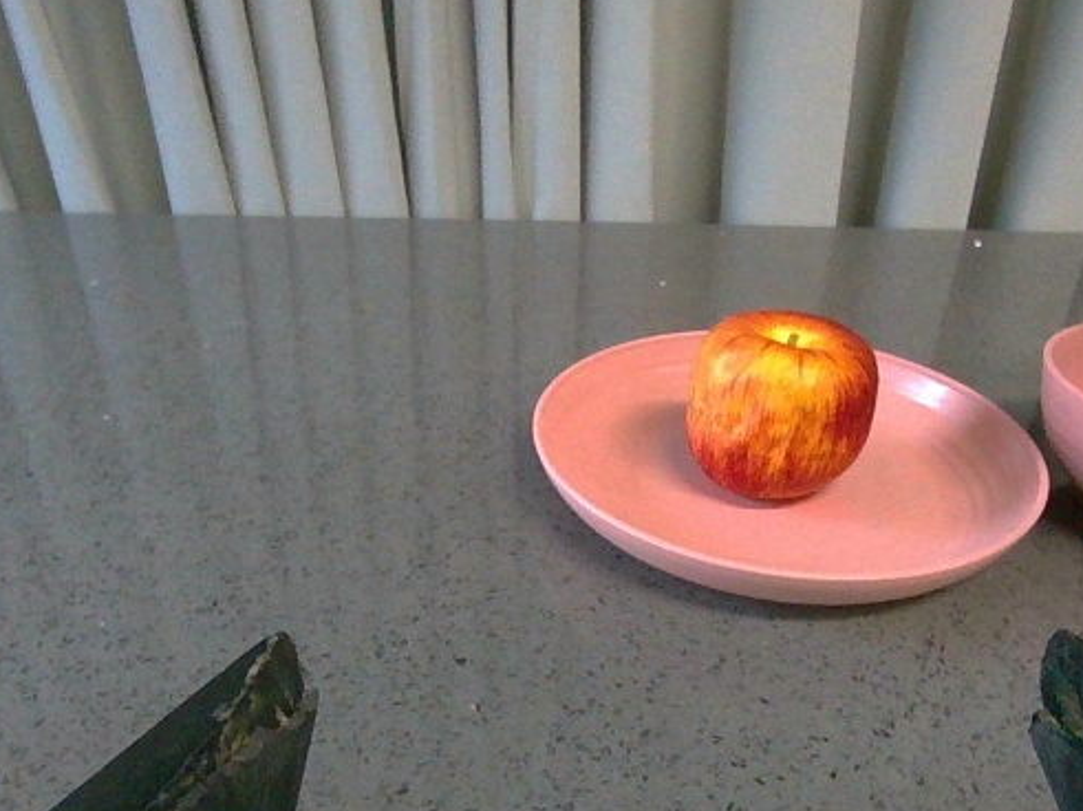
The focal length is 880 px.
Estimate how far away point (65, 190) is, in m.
0.719
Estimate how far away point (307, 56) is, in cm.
65.4
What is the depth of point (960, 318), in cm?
54.8
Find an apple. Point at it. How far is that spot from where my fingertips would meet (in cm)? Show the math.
Where the fingertips would meet: at (654, 645), depth ≈ 10.2 cm
Apple: at (781, 404), depth ≈ 30.4 cm
Ahead = object depth - fingertip depth = 30.4 - 10.2 = 20.2 cm
Right of the fingertips ≈ 6.2 cm
Down from the fingertips ≈ -4.0 cm
Total distance = √(ahead² + right² + down²) = √(20.2² + 6.2² + (-4.0)²) = 21.5 cm
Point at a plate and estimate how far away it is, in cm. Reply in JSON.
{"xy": [942, 490], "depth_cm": 34.8}
